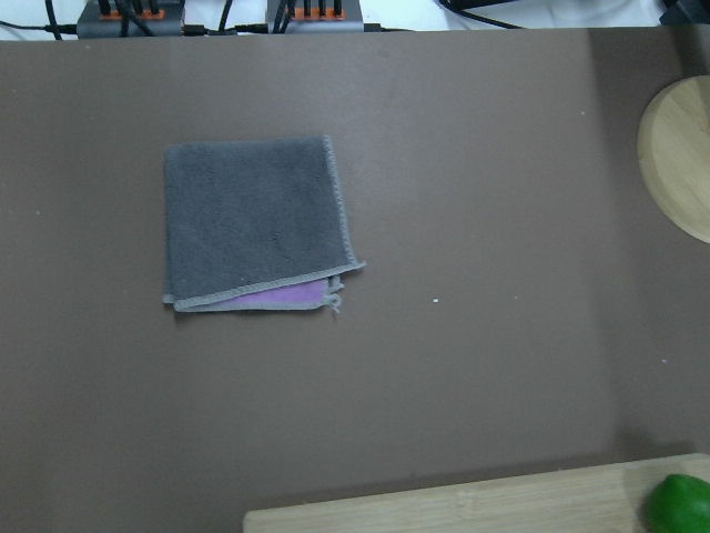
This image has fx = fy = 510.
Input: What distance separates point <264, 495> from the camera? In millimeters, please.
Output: Its depth is about 340 mm.
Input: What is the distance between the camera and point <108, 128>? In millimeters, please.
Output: Looks like 381 mm.
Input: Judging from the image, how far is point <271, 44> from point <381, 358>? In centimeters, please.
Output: Looks like 26.1 cm.
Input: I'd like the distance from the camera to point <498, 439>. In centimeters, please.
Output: Roughly 36.4 cm from the viewpoint.
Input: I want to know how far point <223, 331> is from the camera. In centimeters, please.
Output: Maybe 35.9 cm.
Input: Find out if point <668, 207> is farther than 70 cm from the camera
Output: No.
